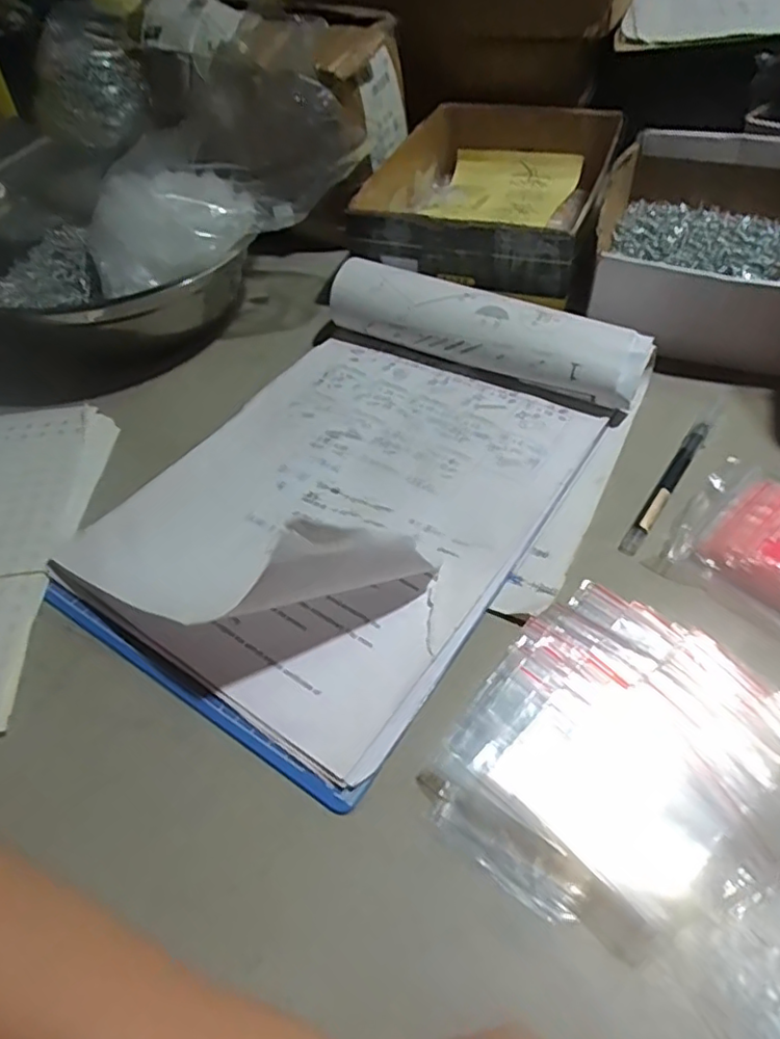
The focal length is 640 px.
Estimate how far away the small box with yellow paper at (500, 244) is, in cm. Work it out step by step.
Opposite edges: (349, 203), (596, 201)
Actual size parallel to the image plane: about 21.1 cm
Size in the image = sqrt((596 - 349)^2 + (203 - 201)^2) = 247 px
Distance from the camera = focal length * actual size / size in the image = 640 * 21.1 / 247 = 54.7 cm
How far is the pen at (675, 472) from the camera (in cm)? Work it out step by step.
Opposite edges: (715, 407), (624, 554)
Actual size parallel to the image plane: about 10.2 cm
Size in the image = sqrt((715 - 624)^2 + (554 - 407)^2) = 173 px
Distance from the camera = focal length * actual size / size in the image = 640 * 10.2 / 173 = 37.7 cm
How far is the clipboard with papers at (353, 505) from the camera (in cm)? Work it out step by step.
Opposite edges: (624, 328), (229, 735)
Actual size parallel to the image plane: about 31.3 cm
Size in the image = sqrt((624 - 229)^2 + (735 - 328)^2) = 567 px
Distance from the camera = focal length * actual size / size in the image = 640 * 31.3 / 567 = 35.3 cm
